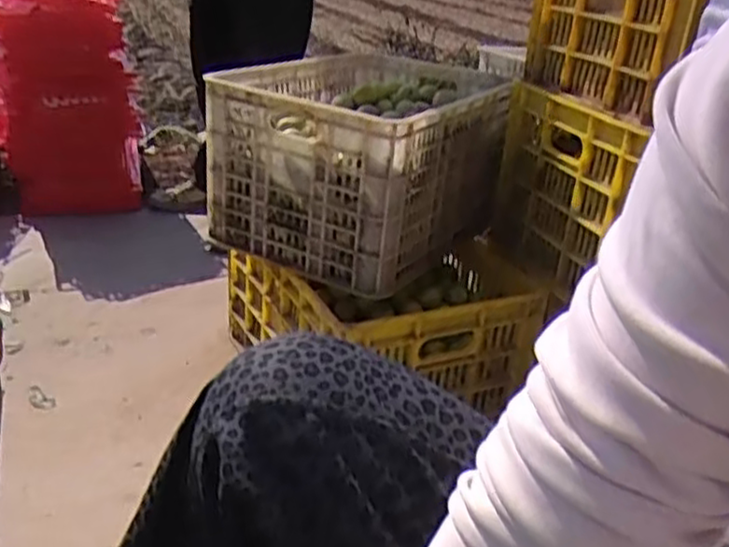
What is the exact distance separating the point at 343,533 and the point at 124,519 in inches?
28.70

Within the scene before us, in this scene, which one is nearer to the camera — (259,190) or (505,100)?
(259,190)

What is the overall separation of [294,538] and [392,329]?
630 millimetres

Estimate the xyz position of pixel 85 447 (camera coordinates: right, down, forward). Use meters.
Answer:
(-0.436, 0.272, 1.158)

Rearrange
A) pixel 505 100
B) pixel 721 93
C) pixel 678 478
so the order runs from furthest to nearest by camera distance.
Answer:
1. pixel 505 100
2. pixel 678 478
3. pixel 721 93

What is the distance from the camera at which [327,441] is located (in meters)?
0.429

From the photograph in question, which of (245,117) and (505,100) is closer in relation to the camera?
(245,117)

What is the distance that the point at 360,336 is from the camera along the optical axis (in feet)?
3.294

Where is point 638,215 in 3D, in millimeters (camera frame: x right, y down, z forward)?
(102, -22, 275)

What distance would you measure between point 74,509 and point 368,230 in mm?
565

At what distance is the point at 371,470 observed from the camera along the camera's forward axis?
42.7 cm

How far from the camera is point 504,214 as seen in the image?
1.275 meters

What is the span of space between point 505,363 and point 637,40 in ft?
1.675

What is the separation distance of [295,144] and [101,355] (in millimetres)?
662

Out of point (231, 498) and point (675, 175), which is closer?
point (675, 175)

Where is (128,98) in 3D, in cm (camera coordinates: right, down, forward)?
(-68.3, -50.6, 214.4)

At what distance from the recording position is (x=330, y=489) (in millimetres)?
421

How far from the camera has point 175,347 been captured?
1.475 meters

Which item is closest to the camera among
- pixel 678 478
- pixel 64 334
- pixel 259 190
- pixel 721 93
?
pixel 721 93

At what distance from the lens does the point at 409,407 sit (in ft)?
1.487

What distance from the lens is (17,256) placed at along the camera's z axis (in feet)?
5.895

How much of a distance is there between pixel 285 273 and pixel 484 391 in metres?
0.368

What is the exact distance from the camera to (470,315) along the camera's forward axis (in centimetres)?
108.9
